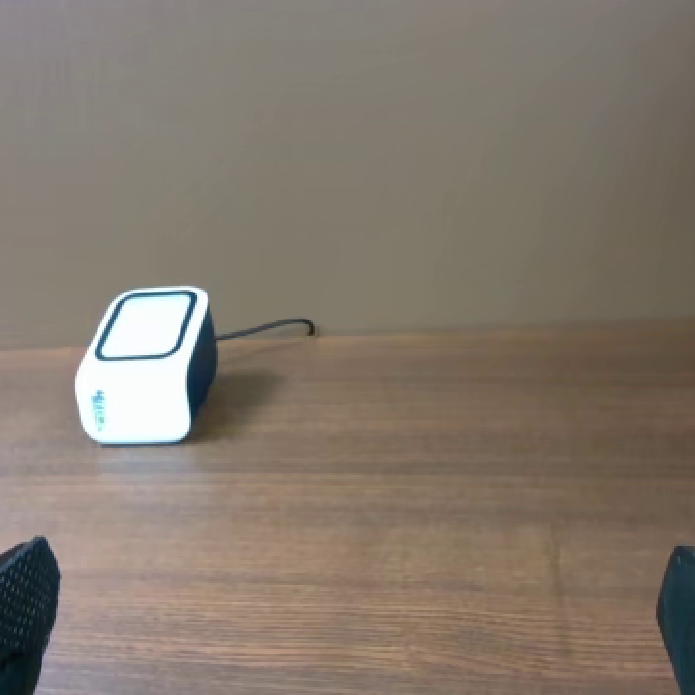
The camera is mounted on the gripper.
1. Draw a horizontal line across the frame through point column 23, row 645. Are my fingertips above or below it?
above
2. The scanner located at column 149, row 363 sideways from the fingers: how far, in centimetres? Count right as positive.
-16.0
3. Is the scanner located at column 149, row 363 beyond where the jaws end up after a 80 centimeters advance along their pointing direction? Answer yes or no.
no
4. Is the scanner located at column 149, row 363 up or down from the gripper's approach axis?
down
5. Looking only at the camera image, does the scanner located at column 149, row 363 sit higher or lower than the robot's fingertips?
higher
